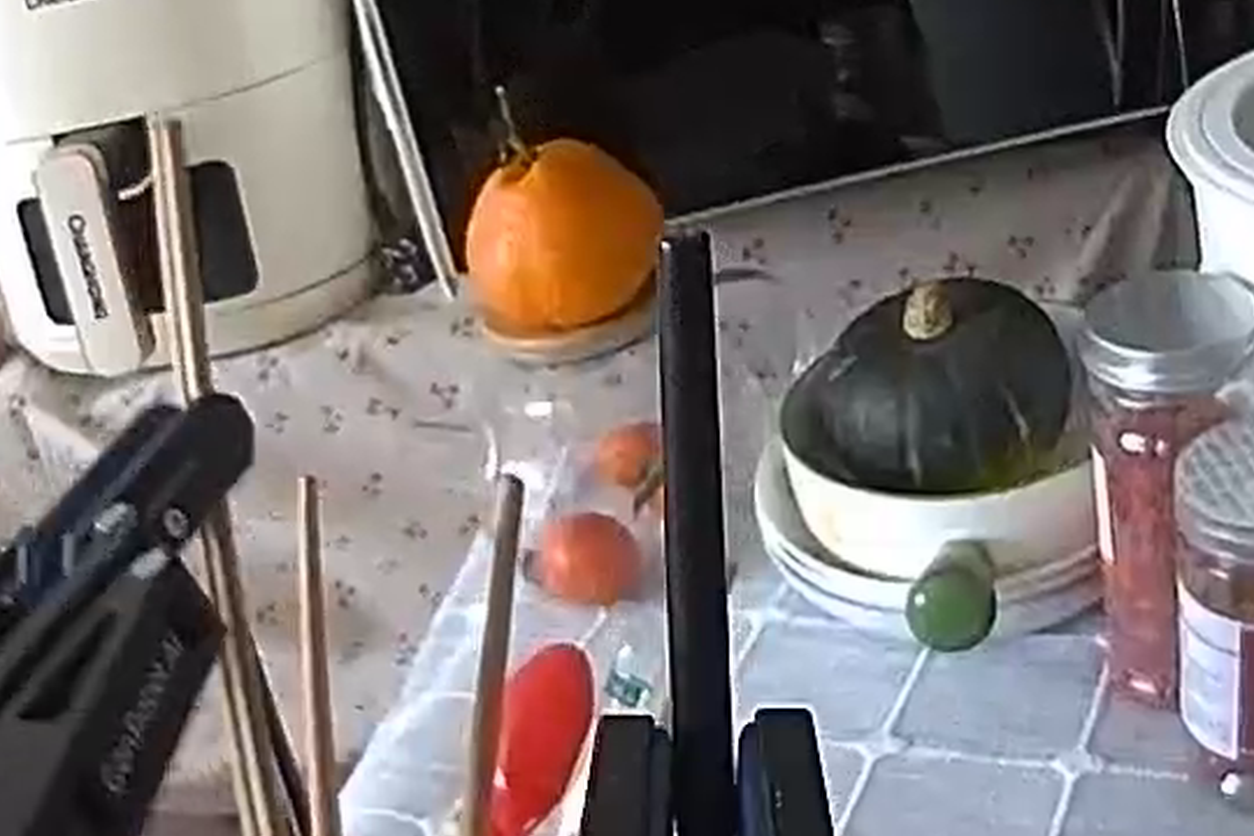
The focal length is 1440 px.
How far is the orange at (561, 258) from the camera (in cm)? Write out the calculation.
Physical size ~ 7.9 cm
Edge pixels: (561, 138), (561, 340)
Size in pixels = 340 - 138 = 202 px
Distance = focal length * physical size / size in pixels = 1440 * 7.9 / 202 = 56.3 cm
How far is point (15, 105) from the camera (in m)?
0.670
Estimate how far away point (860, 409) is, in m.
0.542
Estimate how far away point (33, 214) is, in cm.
69.6
